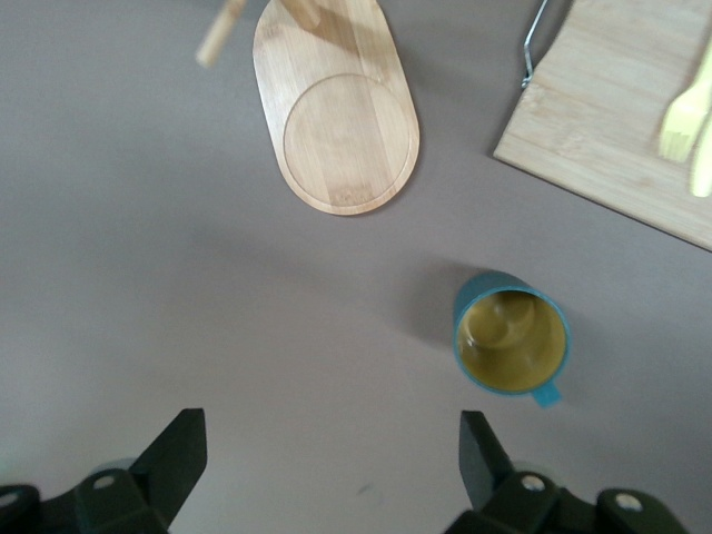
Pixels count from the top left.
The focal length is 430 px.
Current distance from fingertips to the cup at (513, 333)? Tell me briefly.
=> Around 27.7 centimeters to the cup at (513, 333).
